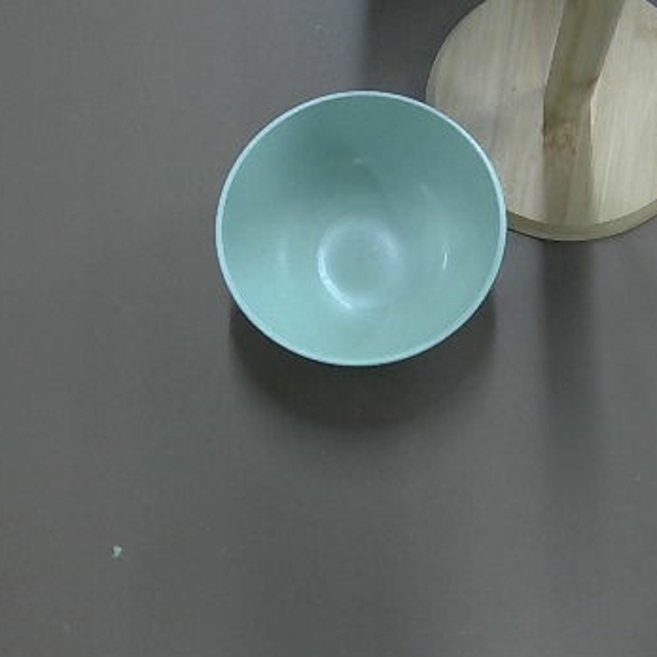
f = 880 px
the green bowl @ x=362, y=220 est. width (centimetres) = 13.3
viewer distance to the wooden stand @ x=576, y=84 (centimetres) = 42.2
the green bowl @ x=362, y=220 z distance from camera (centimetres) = 45.3
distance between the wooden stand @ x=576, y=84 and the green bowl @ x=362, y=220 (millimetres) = 126
